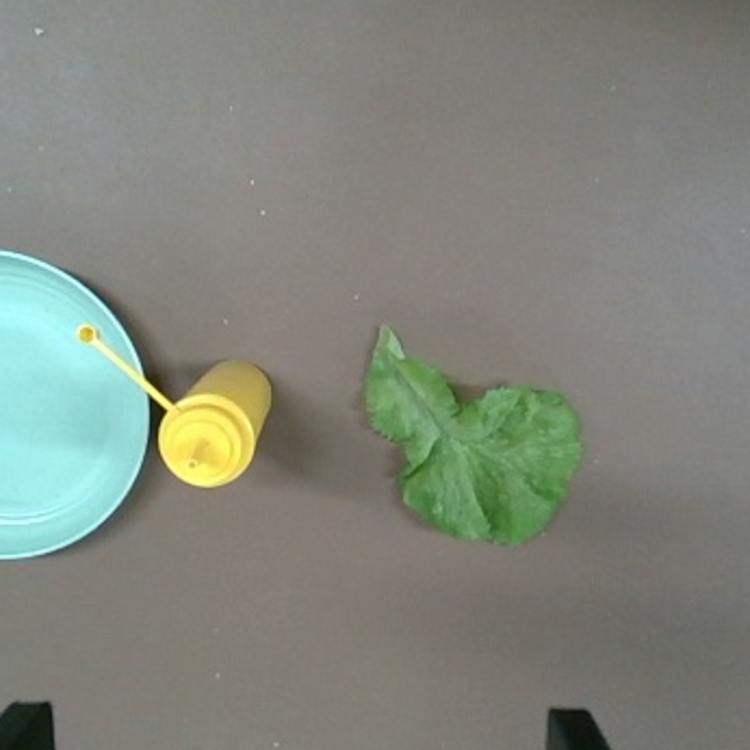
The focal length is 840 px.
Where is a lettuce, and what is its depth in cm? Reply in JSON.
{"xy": [477, 451], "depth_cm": 55.5}
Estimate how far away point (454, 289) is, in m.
0.55
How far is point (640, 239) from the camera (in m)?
0.54
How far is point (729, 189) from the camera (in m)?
0.54
